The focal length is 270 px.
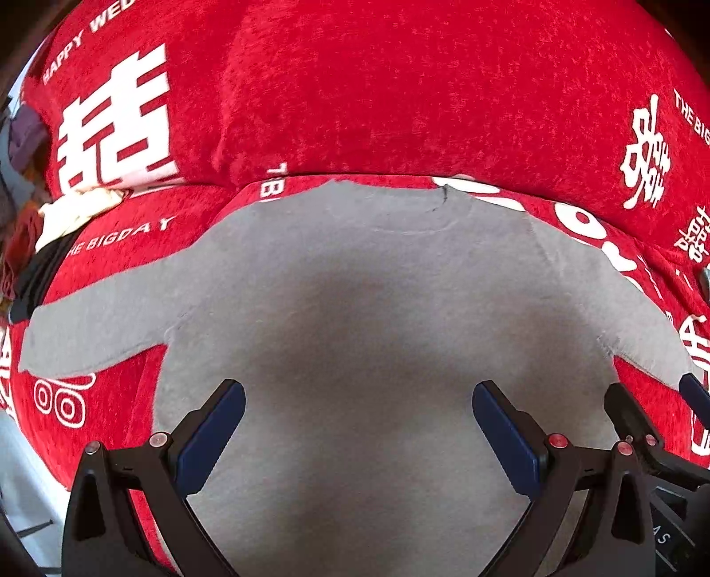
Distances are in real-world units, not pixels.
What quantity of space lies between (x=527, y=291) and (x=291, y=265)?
0.225 metres

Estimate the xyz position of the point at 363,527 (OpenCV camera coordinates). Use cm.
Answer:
(0.5, 14.8, 13.9)

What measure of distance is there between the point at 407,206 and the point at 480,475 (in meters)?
0.272

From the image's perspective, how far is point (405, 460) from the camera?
0.160 metres

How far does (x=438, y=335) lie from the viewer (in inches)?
8.15

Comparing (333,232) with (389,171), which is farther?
(389,171)

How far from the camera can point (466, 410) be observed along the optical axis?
0.573ft

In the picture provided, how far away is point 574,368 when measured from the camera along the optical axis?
18.3 centimetres

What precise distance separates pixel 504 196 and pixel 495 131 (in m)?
0.098

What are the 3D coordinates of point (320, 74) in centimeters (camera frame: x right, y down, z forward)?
(-3.9, -24.8, 21.9)

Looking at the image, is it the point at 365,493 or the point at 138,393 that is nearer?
the point at 365,493

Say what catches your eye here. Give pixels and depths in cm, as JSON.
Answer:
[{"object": "red cover", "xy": [400, 89], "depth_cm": 22.5}, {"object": "grey sweater", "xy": [355, 311], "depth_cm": 22.1}]

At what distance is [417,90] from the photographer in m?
0.223

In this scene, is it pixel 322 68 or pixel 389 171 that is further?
pixel 389 171

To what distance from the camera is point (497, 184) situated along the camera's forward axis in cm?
32.2

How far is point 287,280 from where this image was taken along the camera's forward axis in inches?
9.40

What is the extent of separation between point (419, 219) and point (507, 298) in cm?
12.4

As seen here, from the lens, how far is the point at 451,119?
243 millimetres
